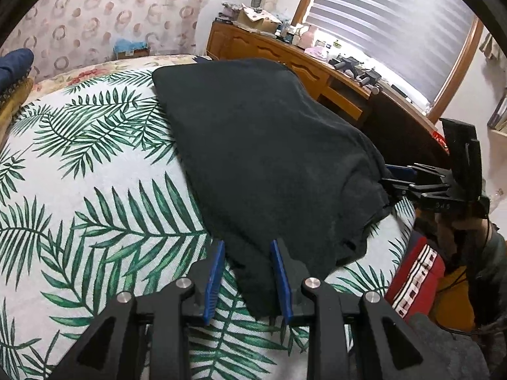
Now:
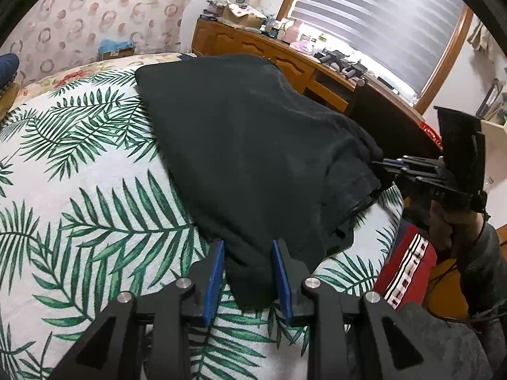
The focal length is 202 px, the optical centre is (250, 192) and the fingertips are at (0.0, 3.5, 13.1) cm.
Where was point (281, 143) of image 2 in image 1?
[300, 150]
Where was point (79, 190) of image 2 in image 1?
[94, 190]
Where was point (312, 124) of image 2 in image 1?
[330, 132]
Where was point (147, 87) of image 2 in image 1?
[165, 89]
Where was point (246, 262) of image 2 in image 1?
[257, 270]
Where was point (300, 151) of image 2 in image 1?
[318, 160]
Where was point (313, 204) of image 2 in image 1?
[329, 215]
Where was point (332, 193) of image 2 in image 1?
[349, 205]
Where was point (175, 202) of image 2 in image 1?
[193, 206]
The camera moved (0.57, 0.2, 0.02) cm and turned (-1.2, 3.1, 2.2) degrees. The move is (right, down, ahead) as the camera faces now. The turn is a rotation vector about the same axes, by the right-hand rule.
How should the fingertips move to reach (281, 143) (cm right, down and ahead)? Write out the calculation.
Same point in image 1: (300, 150)
Lens distortion: small
Corrected for the turn = (300, 150) rotated by (1.2, -3.1, -2.2) degrees = (287, 144)
Parallax in x = 287 − 281 = 6 px, too small to triangulate
Depth ≈ 18.7 cm
Right of the camera ≈ 3.0 cm
Down from the camera ≈ -4.7 cm
From the fingertips = (right, down, depth) − fingertips = (3.0, -4.7, 18.7) − (0.0, 3.5, 13.1) = (3.0, -8.2, 5.6) cm
Between the fingers? no
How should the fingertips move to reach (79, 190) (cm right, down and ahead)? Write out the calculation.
Same point in image 1: (94, 190)
Lens distortion: too large to triangulate
Depth ≈ 11.7 cm
Right of the camera ≈ -13.5 cm
Down from the camera ≈ -0.2 cm
From the fingertips = (right, down, depth) − fingertips = (-13.5, -0.2, 11.7) − (0.0, 3.5, 13.1) = (-13.5, -3.7, -1.4) cm
Between the fingers? no
